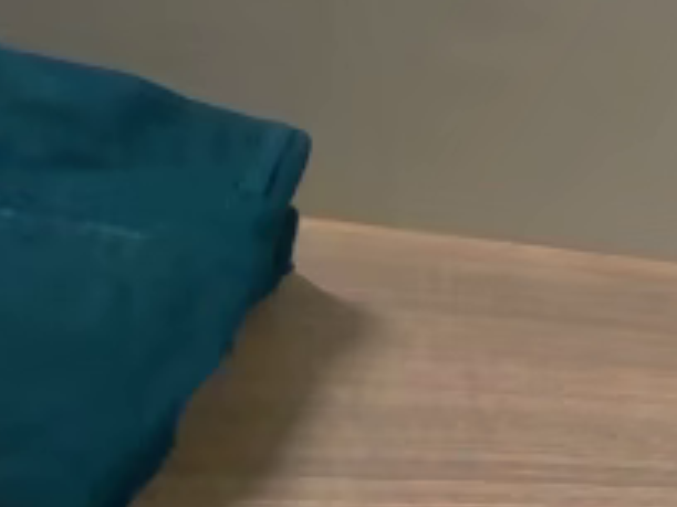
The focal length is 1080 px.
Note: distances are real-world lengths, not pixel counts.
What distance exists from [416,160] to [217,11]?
0.412ft

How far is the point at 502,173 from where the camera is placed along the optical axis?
0.614 m

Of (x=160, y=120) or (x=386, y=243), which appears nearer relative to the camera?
(x=160, y=120)

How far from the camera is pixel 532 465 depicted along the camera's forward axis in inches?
17.00

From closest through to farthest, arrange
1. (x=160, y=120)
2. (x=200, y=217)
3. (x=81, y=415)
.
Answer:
1. (x=81, y=415)
2. (x=200, y=217)
3. (x=160, y=120)

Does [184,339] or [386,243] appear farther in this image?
[386,243]

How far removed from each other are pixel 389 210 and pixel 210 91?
113 mm

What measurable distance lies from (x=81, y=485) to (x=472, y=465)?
152mm

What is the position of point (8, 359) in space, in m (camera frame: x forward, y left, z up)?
(0.365, 0.098, -0.034)

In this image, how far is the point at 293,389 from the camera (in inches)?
18.62

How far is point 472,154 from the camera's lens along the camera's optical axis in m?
0.611

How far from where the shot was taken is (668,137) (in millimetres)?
596

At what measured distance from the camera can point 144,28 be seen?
0.596 metres

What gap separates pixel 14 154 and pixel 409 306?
0.609 ft

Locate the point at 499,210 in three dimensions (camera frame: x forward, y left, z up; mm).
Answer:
(625, -93, 25)

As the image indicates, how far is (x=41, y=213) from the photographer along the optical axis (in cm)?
43.6

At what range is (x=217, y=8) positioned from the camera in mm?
587

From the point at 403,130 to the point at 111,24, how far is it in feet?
0.500

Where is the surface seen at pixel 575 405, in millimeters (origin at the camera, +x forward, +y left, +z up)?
(476, -106, -68)

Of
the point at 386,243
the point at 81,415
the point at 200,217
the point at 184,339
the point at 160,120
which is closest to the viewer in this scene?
the point at 81,415

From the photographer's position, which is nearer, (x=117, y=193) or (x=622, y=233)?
(x=117, y=193)

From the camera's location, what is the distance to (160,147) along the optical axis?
47.9cm
